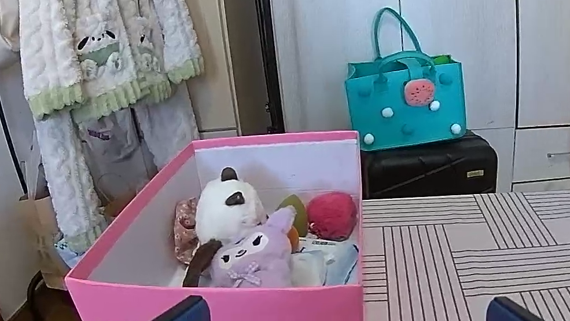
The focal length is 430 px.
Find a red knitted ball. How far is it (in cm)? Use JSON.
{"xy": [333, 212], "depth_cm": 48.0}
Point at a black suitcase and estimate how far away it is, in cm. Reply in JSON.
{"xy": [449, 167], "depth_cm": 106.4}
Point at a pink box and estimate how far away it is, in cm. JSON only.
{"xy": [313, 319], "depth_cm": 24.3}
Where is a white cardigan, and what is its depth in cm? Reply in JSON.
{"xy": [108, 37], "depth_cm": 84.0}
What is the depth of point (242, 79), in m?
1.35
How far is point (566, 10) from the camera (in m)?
1.10
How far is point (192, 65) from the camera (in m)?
1.11
